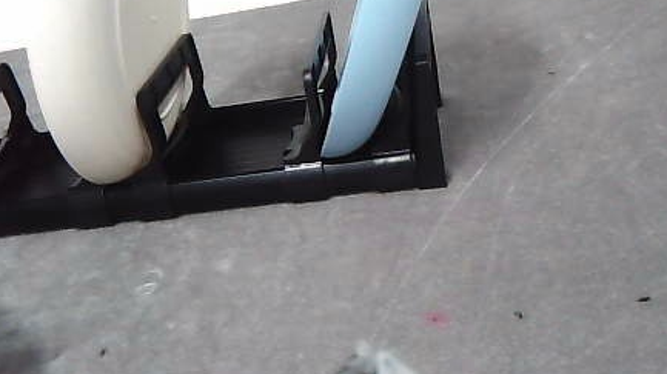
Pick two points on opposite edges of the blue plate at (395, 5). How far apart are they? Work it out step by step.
Actual span ≈ 2.9 cm
Opposite edges: (355, 5), (415, 20)
Span in the image = √((415 - 355)² + (20 - 5)²) = 62 px
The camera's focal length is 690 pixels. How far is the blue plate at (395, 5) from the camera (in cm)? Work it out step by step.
Distance from the camera = focal length · actual span / span in the image = 690 · 2.9 / 62 = 32.3 cm
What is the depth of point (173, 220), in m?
0.42
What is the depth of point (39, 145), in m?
0.51
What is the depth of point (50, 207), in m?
0.42
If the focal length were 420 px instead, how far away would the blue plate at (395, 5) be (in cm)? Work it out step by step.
Distance from the camera = focal length · actual span / span in the image = 420 · 2.9 / 62 = 19.6 cm
